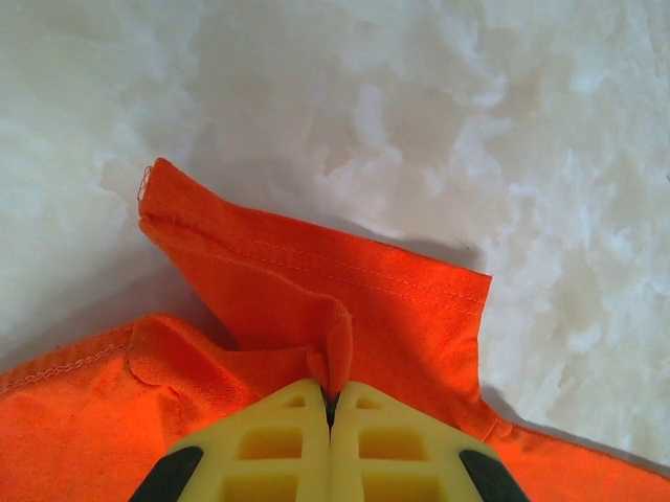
(1) Give me the range from the camera to the spot at pixel (504, 284). In millimetres, please.
Solution: 202 mm
(2) What's the camera's distance to the spot at pixel (257, 118)? In millimetres, please.
Solution: 152 mm
(3) In this picture, how far from the camera is the spot at pixel (17, 312)? In millimetres, please.
Solution: 133 mm
(4) Please give distance of the spot at pixel (27, 463) from the spot at pixel (504, 284). In millimetres, please.
Solution: 204 mm
(5) what's the real distance the spot at pixel (168, 178) to the spot at pixel (17, 312)
In millimetres, please.
Solution: 65 mm
(6) What's the distance to the spot at pixel (168, 178) from the camera position? In millimetres, please.
Solution: 141 mm
(7) How far is the spot at pixel (27, 463) from me, looking through this camera? In millimetres, please.
Solution: 132 mm
